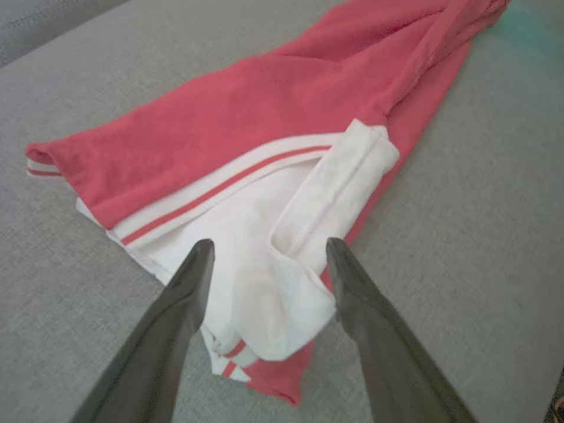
Depth to the spot at pixel (x=33, y=251), please. Answer in a sentence.
Answer: The image puts the spot at pixel (x=33, y=251) at a depth of 0.15 m.
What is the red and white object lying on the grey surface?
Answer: It is a piece of fabric that appears to be a garment.
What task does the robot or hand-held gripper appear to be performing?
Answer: It appears to be handling a piece of fabric, possibly to fold or straighten it.
What is the depth value of the spot @ (x=252, y=223)? Answer in a sentence.
Answer: From the viewpoint of this photo, the spot @ (x=252, y=223) is 0.14 m away.
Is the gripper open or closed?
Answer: The gripper is open.
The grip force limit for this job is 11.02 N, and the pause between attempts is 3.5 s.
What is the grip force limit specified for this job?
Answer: The specified grip force limit is 11.02 N.
Which one is less deep in the scene, the spot at pixel (x=555, y=292) or the spot at pixel (x=348, y=405)? Answer in a sentence.
Answer: Of the spot at pixel (x=555, y=292) and the spot at pixel (x=348, y=405), the lower depth value goes to the spot at pixel (x=348, y=405).
